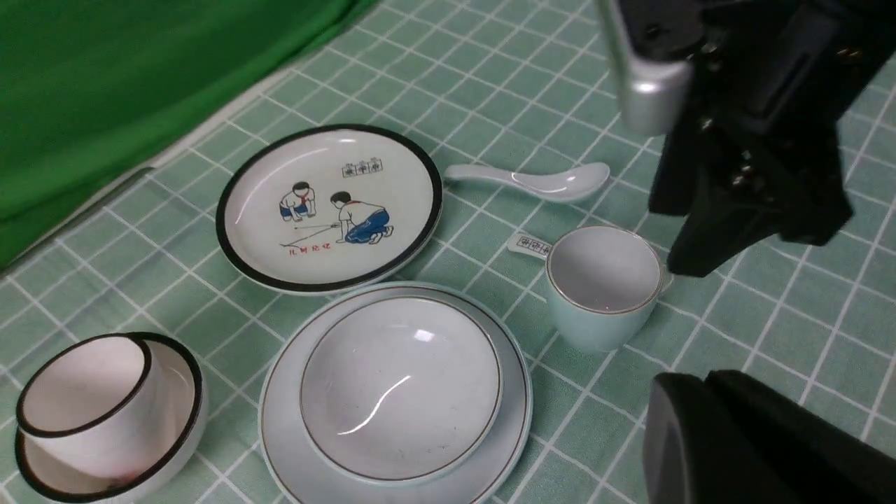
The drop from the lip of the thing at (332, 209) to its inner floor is 18 millimetres.
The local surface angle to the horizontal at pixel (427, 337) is 49 deg.
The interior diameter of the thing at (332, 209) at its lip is 176 millimetres.
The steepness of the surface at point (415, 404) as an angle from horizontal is 12 deg.
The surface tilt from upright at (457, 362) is 47 deg.
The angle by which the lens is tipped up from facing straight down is 38 deg.
